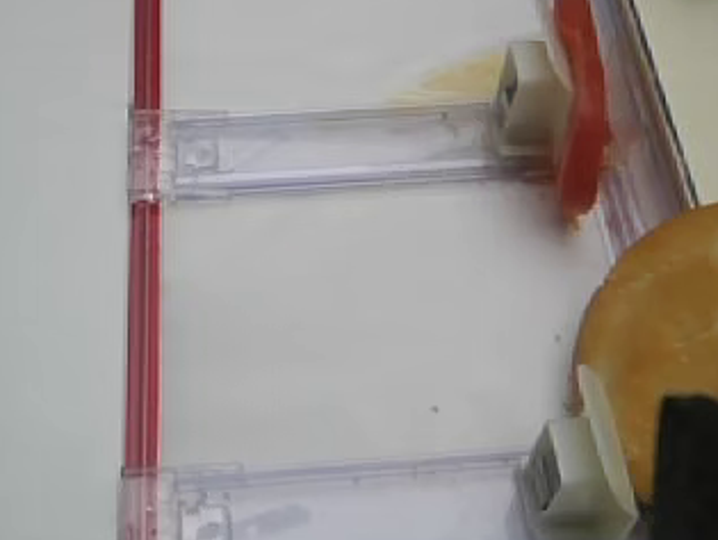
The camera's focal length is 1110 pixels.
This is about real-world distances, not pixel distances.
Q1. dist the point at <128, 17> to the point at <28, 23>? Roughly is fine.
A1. Roughly 40 millimeters.

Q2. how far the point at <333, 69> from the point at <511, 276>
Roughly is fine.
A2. Roughly 111 millimeters.

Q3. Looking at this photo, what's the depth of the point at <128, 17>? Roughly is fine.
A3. Roughly 439 millimeters.

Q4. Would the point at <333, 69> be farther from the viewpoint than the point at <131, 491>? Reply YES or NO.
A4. YES.

